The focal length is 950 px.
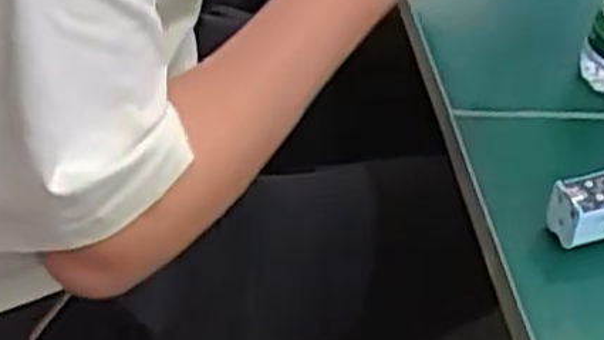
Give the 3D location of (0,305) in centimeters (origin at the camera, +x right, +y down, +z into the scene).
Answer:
(-19.2, 8.6, 60.1)

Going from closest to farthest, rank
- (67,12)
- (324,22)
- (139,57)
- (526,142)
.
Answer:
(67,12) < (139,57) < (324,22) < (526,142)

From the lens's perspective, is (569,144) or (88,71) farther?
(569,144)

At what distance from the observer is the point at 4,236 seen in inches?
18.68

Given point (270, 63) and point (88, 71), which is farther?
point (270, 63)

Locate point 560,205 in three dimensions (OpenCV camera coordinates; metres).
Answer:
(0.142, 0.019, 0.532)

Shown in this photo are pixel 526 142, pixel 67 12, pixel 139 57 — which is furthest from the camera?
pixel 526 142

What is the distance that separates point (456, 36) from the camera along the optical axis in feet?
3.231

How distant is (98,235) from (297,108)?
0.463 feet

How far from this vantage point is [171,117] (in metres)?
0.488

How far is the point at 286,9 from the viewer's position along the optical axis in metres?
0.534

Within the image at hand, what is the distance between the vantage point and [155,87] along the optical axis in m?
0.481

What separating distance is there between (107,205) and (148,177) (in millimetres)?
25

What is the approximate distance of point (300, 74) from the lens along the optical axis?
1.758 ft

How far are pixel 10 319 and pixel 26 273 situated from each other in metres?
0.039

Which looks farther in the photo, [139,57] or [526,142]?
[526,142]

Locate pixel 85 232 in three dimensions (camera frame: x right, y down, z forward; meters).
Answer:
(-0.107, 0.031, 0.469)

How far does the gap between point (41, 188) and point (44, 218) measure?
0.090ft

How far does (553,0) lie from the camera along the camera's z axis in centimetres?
98.5

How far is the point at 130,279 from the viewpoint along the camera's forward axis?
515 mm

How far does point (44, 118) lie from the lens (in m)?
0.428

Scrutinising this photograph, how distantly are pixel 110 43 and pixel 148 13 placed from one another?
0.027m

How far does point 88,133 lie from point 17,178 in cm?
4.1
